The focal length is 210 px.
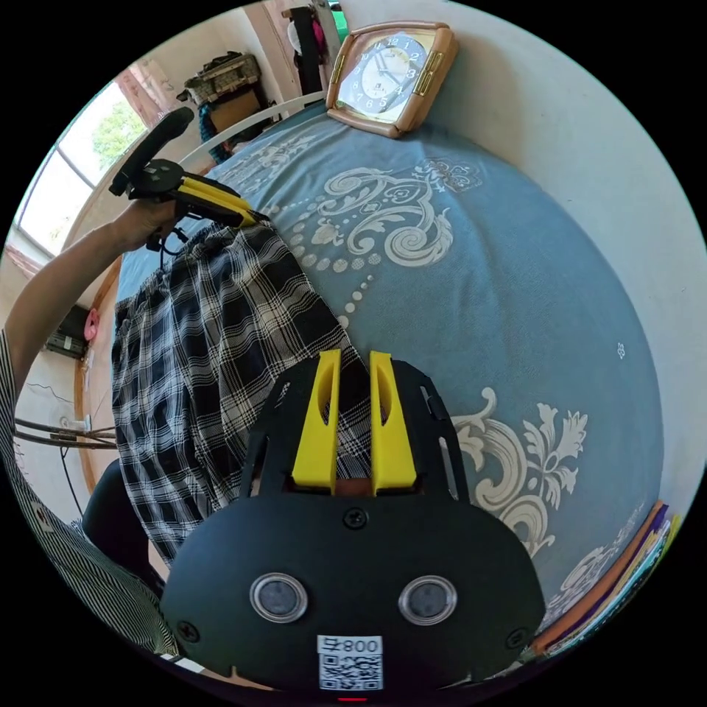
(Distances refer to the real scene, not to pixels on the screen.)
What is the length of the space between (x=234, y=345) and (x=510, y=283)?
366mm

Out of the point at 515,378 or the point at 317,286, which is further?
the point at 317,286

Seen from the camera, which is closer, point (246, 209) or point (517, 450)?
point (517, 450)

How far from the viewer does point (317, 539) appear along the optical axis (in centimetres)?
4.0

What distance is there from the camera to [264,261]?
0.840 feet

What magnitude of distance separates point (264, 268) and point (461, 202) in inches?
12.42

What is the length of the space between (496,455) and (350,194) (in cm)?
42.6

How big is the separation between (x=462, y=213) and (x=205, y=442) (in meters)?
0.479

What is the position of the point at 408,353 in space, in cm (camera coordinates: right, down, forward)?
(5.6, -1.0, 21.9)

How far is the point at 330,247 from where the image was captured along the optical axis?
263 mm

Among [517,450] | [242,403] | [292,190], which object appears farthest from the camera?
[292,190]

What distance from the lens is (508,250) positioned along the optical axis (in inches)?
8.67

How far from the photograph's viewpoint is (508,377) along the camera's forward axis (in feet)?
0.636

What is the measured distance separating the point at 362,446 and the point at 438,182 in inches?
16.61

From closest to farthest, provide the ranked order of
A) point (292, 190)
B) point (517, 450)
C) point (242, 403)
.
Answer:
point (517, 450), point (242, 403), point (292, 190)

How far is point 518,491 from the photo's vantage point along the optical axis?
0.546ft

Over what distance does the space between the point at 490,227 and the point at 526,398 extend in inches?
9.54

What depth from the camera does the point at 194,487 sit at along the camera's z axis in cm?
20.7

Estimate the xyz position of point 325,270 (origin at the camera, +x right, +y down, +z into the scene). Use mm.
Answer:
(-40, -120, 256)

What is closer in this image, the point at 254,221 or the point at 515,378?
the point at 515,378

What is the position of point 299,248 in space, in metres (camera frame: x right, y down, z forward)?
(-0.083, -0.166, 0.271)

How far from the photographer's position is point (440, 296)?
0.738 feet

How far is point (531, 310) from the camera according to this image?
20.2 cm
